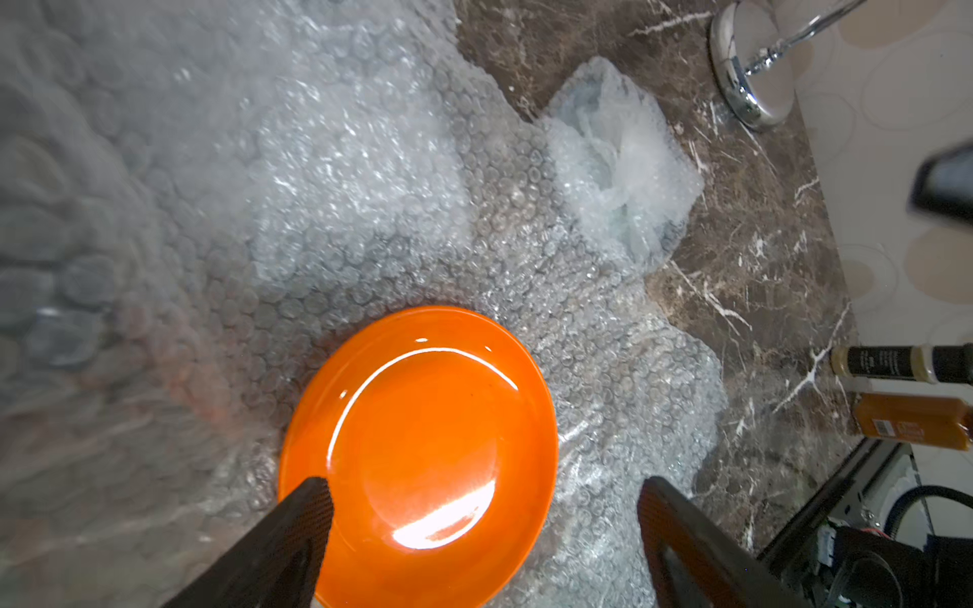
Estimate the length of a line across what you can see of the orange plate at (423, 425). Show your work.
True size ≈ 15.3 cm
Edge pixels: (282, 457), (557, 457)
Size in pixels = 557 − 282 = 275 px
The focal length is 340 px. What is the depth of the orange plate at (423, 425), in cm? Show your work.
Depth = focal length × true size / size in pixels = 340 × 15.3 / 275 = 18.9 cm
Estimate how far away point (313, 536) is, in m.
0.086
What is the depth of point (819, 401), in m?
0.407
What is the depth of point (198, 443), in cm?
15.2
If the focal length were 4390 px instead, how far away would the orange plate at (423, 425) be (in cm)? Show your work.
Depth = focal length × true size / size in pixels = 4390 × 15.3 / 275 = 244.2 cm
